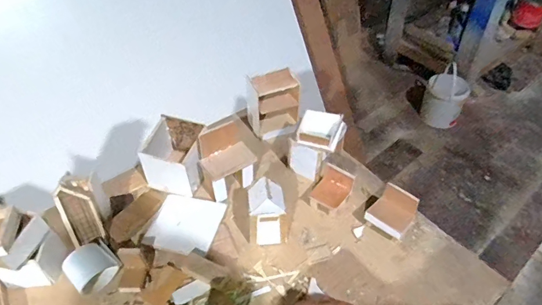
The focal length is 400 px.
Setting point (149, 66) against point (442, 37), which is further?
point (442, 37)

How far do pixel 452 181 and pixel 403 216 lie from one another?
48.03 inches

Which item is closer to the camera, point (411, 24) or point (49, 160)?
point (49, 160)

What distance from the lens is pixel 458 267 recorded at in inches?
22.00

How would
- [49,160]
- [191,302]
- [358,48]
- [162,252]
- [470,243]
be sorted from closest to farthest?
[191,302], [162,252], [49,160], [470,243], [358,48]

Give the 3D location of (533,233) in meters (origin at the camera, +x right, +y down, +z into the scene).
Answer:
(0.997, 0.309, 1.500)

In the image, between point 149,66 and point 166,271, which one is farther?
point 149,66

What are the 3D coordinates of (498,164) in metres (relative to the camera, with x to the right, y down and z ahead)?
(1.031, 0.054, 1.793)

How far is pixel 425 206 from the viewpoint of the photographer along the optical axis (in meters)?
1.632

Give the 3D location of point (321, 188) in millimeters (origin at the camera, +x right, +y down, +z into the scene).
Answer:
(79, 56, 619)

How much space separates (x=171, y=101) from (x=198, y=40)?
189mm

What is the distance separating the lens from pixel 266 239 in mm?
561

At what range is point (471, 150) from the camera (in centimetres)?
196.7

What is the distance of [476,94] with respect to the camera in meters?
2.055

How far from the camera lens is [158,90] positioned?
1.072 meters

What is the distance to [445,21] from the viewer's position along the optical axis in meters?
2.072

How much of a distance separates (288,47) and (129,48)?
46.8 cm

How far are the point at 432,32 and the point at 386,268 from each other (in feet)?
6.288

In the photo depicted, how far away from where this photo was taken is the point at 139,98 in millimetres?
1055

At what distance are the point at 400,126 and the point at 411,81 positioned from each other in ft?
2.027

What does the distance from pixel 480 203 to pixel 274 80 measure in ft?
4.186

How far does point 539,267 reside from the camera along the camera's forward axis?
52.56 inches

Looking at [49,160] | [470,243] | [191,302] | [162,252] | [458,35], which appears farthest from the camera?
[458,35]
